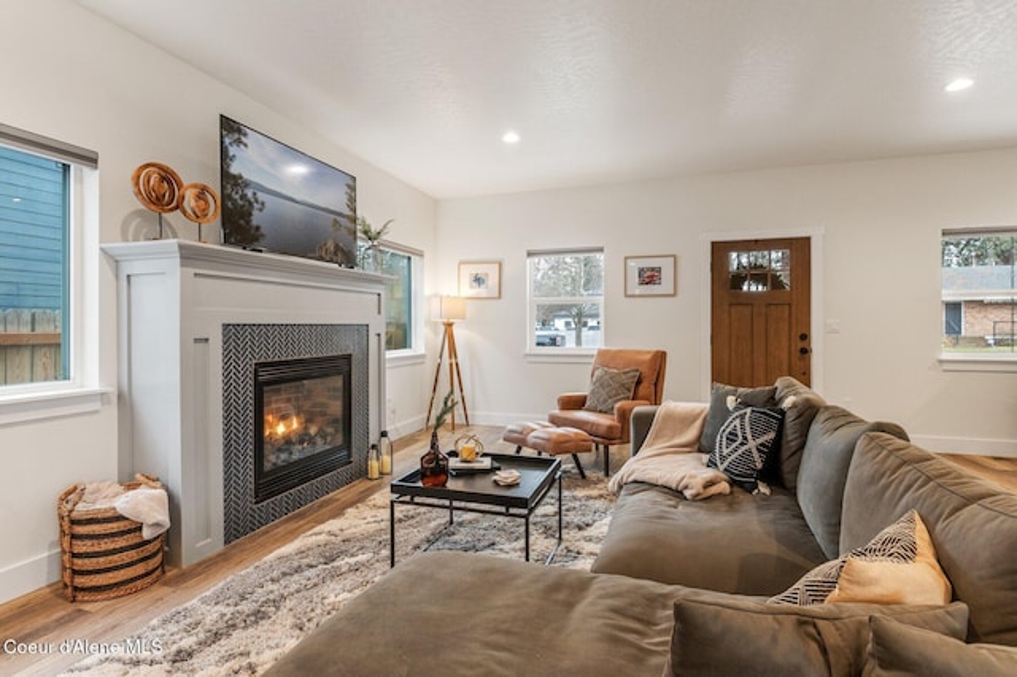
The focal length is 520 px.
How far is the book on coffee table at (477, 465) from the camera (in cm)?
260.0
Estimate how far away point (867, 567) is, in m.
0.904
